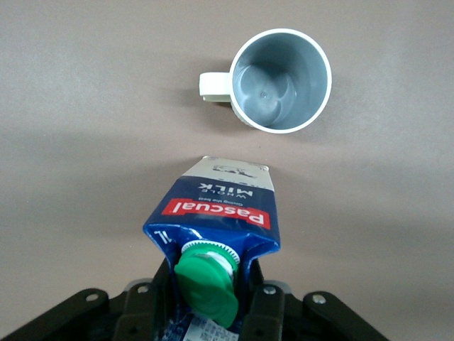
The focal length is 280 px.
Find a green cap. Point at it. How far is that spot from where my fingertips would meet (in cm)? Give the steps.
Where the fingertips would meet: pixel (211, 277), depth ≈ 16.4 cm
Green cap: pixel (207, 268), depth ≈ 11.5 cm
Forward = object depth − fingertip depth = 11.5 − 16.4 = -4.9 cm
Right of the fingertips ≈ 0.1 cm
Down from the fingertips ≈ -2.3 cm
Distance = √(forward² + right² + down²) = √((-4.9)² + 0.1² + (-2.3)²) = 5.4 cm
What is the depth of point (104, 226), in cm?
33.5
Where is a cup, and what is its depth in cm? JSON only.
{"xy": [277, 85], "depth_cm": 30.8}
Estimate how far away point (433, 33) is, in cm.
30.4
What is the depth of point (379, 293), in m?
0.355
